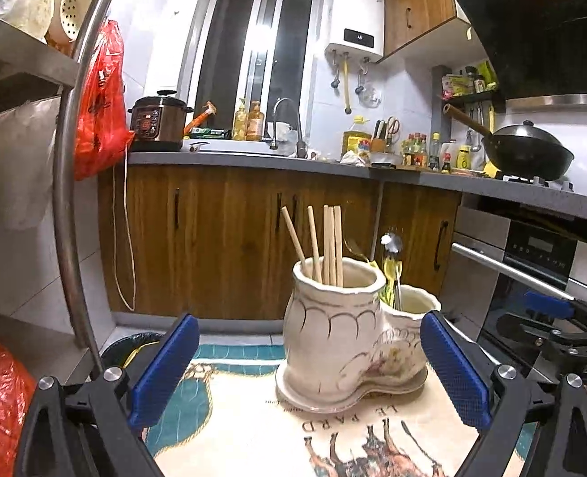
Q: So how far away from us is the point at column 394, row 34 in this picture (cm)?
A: approx. 122.3 cm
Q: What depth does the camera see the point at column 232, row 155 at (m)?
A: approx. 0.982 m
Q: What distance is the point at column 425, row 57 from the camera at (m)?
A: approx. 1.223 m
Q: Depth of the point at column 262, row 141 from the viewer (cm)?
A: approx. 155.2 cm
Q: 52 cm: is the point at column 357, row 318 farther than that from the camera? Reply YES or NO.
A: NO
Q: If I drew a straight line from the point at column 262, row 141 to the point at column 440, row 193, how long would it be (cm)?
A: approx. 110.6 cm
